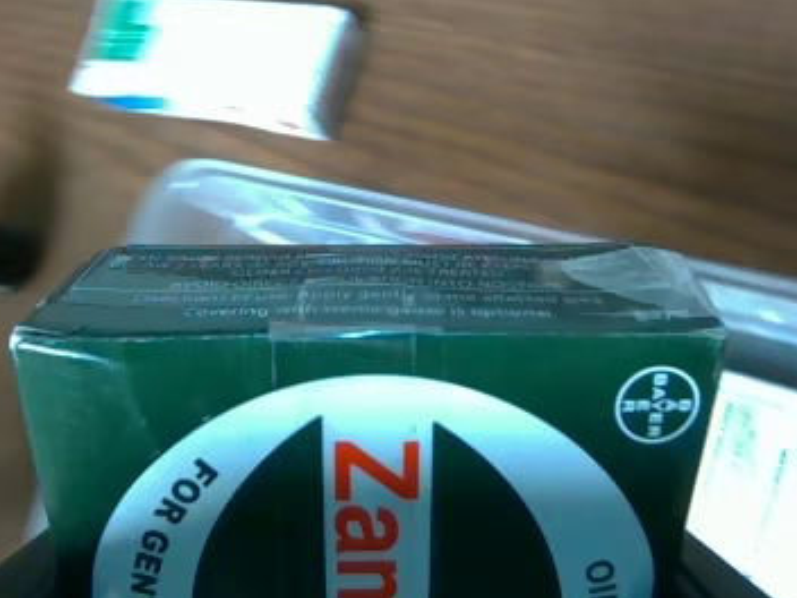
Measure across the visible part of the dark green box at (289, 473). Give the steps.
Real size ~ 6.1 cm
Opposite edges: (40, 475), (694, 471)
Size in the image = sqrt((694 - 40)**2 + (475 - 471)**2) = 654 px
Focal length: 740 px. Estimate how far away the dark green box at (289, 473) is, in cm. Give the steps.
Depth = focal length * real size / size in the image = 740 * 6.1 / 654 = 6.9 cm
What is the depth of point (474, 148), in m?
0.292
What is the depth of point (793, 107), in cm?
25.1
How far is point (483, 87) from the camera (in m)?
0.296
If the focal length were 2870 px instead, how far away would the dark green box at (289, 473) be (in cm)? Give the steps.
Depth = focal length * real size / size in the image = 2870 * 6.1 / 654 = 26.8 cm
